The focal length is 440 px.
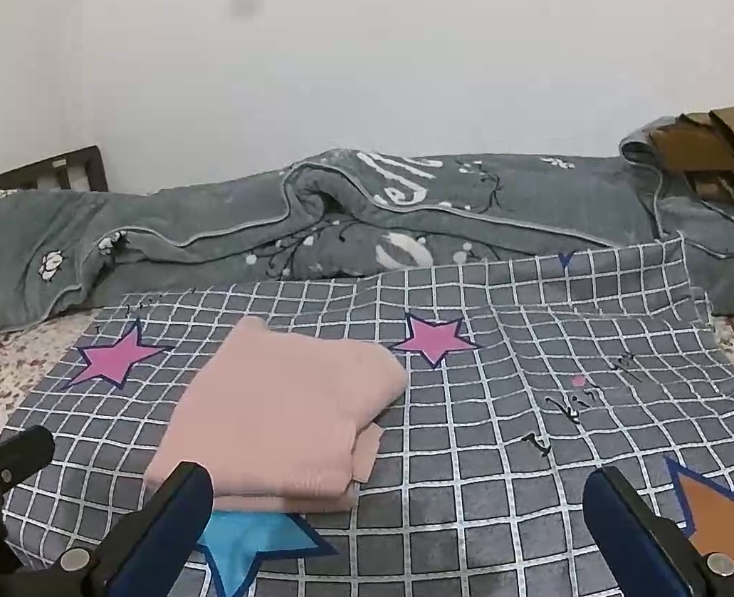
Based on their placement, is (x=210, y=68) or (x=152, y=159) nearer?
(x=210, y=68)

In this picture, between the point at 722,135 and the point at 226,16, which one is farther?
the point at 226,16

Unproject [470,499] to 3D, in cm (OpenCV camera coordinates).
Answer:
(8.2, 15.8, 31.6)

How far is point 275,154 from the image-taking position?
1.132 m

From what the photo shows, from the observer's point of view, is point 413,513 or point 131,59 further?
point 131,59

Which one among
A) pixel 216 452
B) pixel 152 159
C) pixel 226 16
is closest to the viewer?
pixel 216 452

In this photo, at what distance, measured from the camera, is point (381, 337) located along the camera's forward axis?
1.966 ft

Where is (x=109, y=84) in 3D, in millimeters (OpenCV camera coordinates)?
(-826, -699, 1105)

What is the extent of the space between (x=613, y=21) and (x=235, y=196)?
3.279ft

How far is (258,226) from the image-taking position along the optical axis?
775 mm

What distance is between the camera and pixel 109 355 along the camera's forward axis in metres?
0.589

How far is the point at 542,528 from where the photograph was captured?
11.21 inches

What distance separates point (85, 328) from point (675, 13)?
1.555 metres

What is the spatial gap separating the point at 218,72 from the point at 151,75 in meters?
0.239

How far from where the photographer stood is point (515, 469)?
0.333 metres

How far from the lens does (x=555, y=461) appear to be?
1.084 ft

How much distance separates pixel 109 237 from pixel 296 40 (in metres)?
0.679

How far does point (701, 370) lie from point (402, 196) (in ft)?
1.885

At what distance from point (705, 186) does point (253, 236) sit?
79.6 centimetres

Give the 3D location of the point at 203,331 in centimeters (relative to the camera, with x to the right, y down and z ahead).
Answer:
(-25.2, 4.7, 64.5)

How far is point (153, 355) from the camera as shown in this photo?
58.7cm

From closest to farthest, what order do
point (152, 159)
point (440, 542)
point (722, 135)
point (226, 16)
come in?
1. point (440, 542)
2. point (722, 135)
3. point (226, 16)
4. point (152, 159)

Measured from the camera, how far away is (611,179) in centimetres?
75.3
